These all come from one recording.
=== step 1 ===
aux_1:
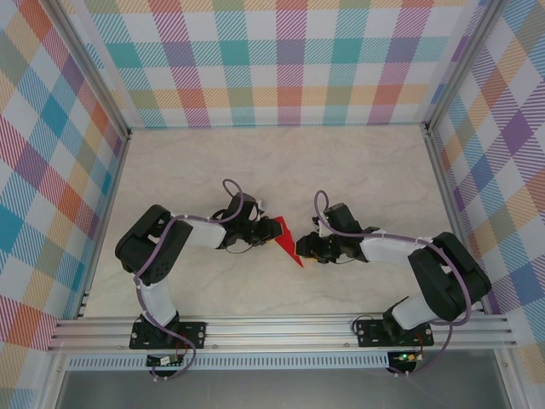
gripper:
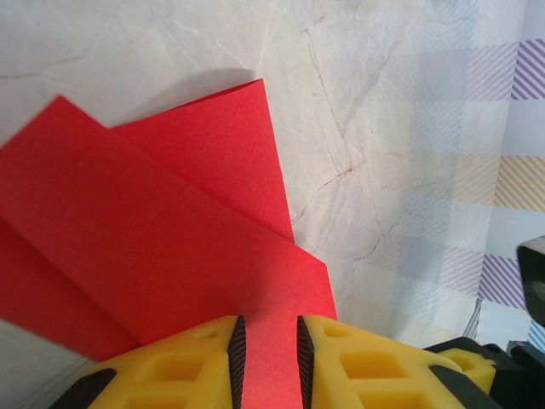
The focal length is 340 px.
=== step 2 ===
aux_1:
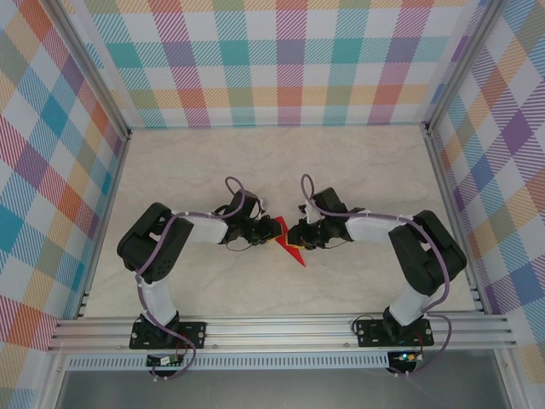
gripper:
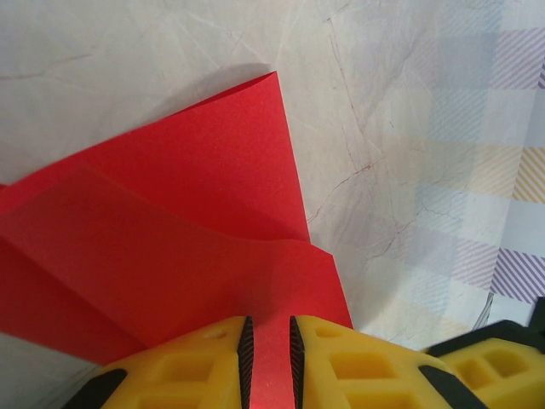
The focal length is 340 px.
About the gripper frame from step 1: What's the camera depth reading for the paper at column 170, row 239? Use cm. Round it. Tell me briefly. Depth: 7 centimeters.
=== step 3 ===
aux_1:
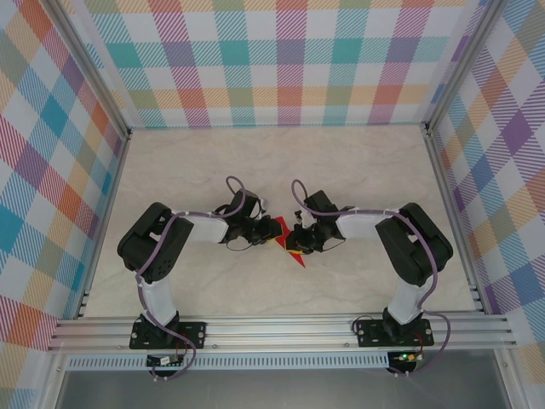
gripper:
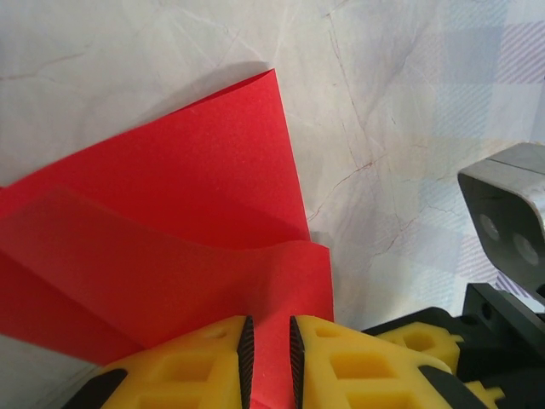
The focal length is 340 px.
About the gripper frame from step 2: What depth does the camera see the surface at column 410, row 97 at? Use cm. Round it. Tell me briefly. Depth: 15 centimeters.
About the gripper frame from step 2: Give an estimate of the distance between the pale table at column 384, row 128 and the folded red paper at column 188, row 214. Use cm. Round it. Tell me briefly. About 10 centimeters.
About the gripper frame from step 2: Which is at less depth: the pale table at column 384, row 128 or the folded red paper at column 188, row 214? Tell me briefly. The folded red paper, it seems.
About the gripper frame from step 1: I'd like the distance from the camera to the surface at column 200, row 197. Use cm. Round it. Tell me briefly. Close to 8 centimeters.
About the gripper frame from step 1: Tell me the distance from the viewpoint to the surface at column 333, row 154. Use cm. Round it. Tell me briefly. Depth: 13 centimeters.
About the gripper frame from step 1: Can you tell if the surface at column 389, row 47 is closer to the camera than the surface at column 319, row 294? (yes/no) no
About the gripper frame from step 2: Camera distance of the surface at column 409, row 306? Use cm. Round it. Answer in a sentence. The camera is 22 centimeters from the surface at column 409, row 306.
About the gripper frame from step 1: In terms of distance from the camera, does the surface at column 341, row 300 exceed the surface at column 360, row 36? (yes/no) yes
